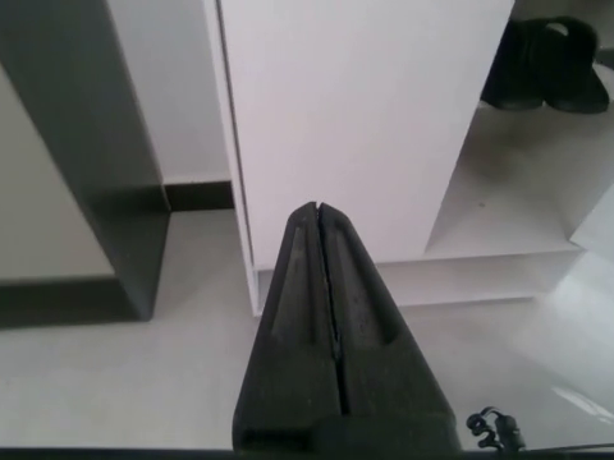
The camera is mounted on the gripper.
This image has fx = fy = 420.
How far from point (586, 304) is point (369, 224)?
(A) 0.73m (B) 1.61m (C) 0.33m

(C)

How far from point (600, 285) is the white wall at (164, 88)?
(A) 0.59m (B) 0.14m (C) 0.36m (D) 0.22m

(A)

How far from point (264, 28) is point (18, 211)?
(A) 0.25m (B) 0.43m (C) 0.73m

(A)

